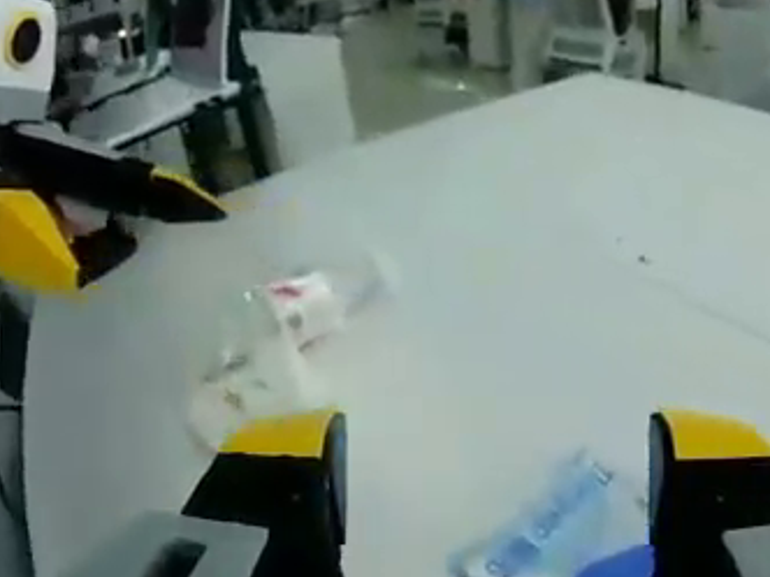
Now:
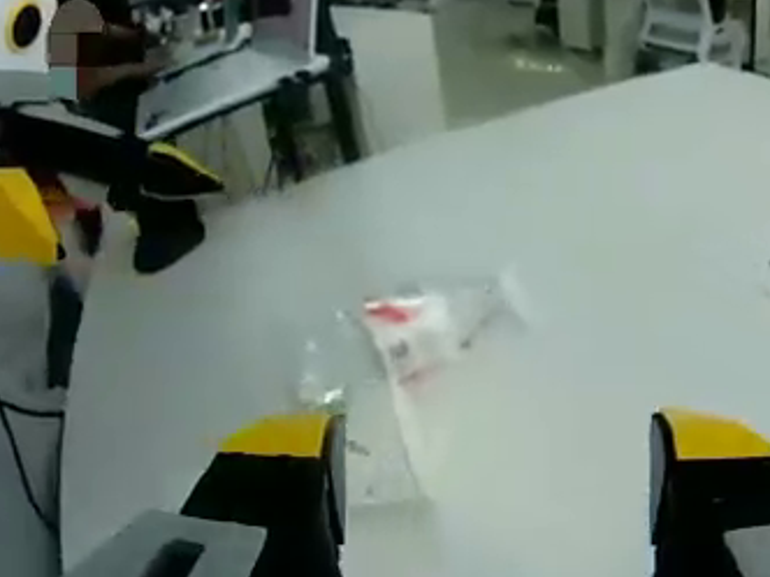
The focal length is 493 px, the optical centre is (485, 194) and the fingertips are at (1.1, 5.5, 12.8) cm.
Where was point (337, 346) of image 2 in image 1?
[253, 344]
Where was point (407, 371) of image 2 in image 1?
[311, 355]
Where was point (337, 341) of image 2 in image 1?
[253, 340]
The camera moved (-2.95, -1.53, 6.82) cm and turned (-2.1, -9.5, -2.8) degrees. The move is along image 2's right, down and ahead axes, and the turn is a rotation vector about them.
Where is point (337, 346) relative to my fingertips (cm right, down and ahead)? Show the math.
In image 1: (253, 344)
Lens distortion: too large to triangulate
Estimated depth: about 29.9 cm
Right of the camera: about -9.7 cm
Down from the camera: about 9.9 cm
From the fingertips = (right, down, depth) - fingertips = (-9.7, 9.9, 29.9) - (1.1, 5.5, 12.8) = (-10.8, 4.4, 17.1) cm
Between the fingers? no
